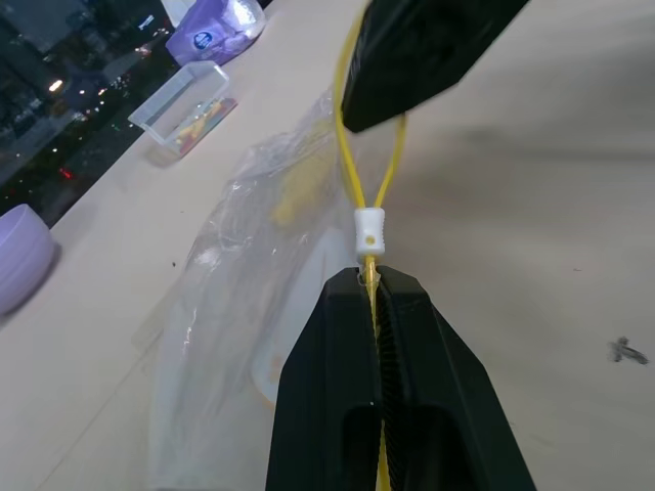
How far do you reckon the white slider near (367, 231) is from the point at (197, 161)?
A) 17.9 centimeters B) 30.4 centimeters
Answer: B
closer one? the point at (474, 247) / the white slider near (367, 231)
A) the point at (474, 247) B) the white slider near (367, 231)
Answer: B
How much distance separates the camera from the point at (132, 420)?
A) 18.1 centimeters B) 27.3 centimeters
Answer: A
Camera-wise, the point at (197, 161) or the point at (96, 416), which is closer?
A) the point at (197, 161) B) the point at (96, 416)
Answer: B
